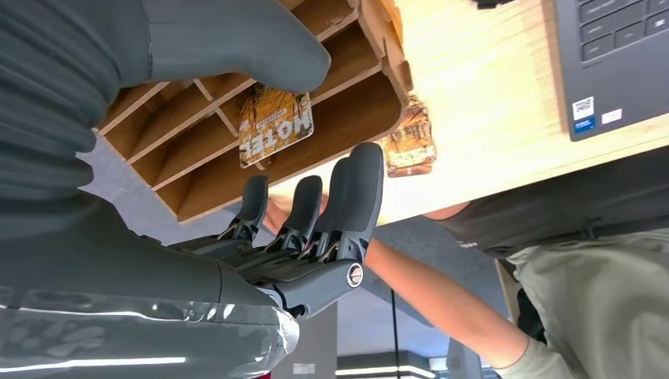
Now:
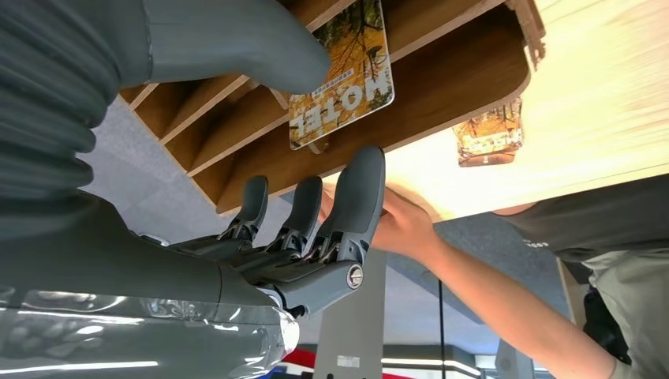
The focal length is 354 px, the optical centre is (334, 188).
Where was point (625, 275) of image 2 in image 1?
[538, 266]
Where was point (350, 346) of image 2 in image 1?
[308, 354]
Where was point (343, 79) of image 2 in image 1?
[279, 116]
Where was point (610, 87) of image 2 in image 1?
[492, 113]
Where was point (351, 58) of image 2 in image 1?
[284, 101]
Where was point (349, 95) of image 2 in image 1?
[283, 127]
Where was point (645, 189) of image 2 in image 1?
[547, 192]
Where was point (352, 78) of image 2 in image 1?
[285, 115]
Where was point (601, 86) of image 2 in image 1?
[486, 112]
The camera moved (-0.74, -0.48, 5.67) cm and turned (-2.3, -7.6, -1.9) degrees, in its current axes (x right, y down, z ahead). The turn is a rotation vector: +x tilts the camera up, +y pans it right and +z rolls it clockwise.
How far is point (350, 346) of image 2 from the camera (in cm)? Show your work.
Match in image 1: (308, 354)
Lens distortion: small
Corrected for the turn = (308, 354) rotated by (2.3, 7.6, 1.9) degrees = (350, 337)
Shift in y = 337 - 346 = -9 px, too small to triangulate
Depth by eye ≈ 100.5 cm
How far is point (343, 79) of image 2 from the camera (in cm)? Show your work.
Match in image 1: (279, 116)
Lens distortion: small
Corrected for the turn = (279, 116) rotated by (2.3, 7.6, 1.9) degrees = (329, 101)
Shift in y = 101 - 79 = 22 px
Pixels from centre = 101 - 188 = -87 px
Depth = (focal length · move down - pixels from centre · move ahead) / shift = (354 · (-0.48) - (-87) · 5.67) / 22 = (-169.92 - (-493.29)) / 22 = 323.37 / 22 = 14.7 cm
